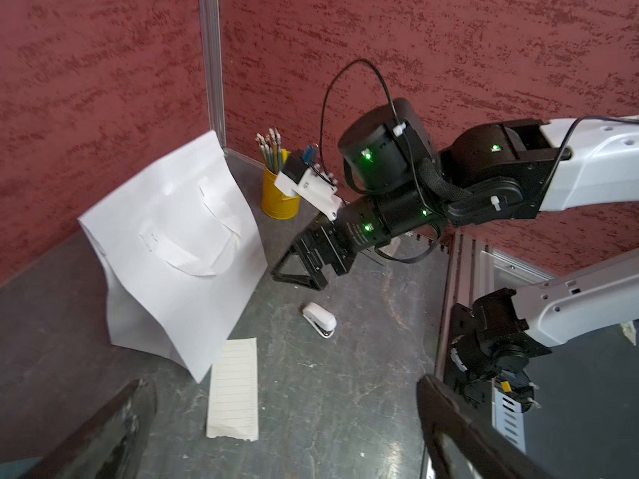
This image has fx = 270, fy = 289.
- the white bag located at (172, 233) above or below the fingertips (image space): above
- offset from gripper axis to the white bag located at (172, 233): 14.1 cm to the left, then 6.3 cm down
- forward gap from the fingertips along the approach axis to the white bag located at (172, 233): 24.8 cm
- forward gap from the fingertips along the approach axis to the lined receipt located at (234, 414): 17.5 cm
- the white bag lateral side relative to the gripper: left
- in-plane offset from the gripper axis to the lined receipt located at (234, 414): 7.0 cm to the left, then 29.8 cm down
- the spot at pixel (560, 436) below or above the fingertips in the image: below
